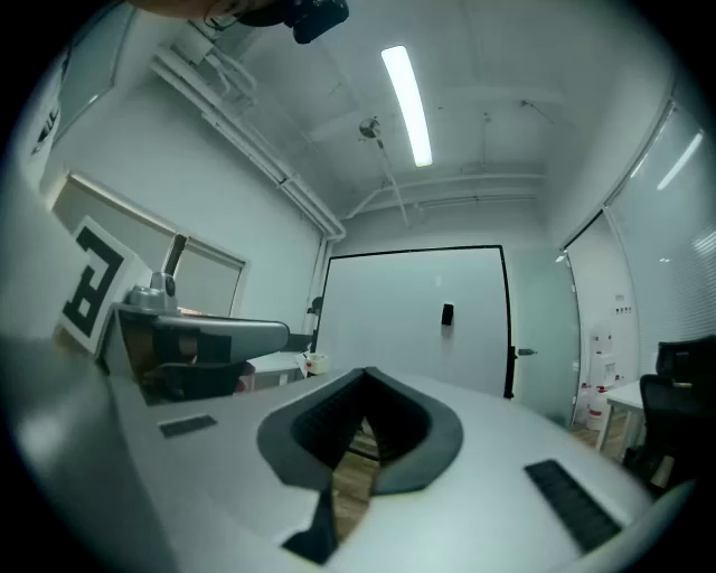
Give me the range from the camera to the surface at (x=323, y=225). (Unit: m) About 2.498 meters
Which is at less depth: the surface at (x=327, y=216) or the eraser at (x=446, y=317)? The eraser at (x=446, y=317)
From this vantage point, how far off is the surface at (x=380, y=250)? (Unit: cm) About 277.8 centimeters
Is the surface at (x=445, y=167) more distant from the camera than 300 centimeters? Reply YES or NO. NO
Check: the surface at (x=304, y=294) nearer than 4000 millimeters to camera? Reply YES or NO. YES
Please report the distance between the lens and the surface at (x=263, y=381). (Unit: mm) About 1420 millimeters
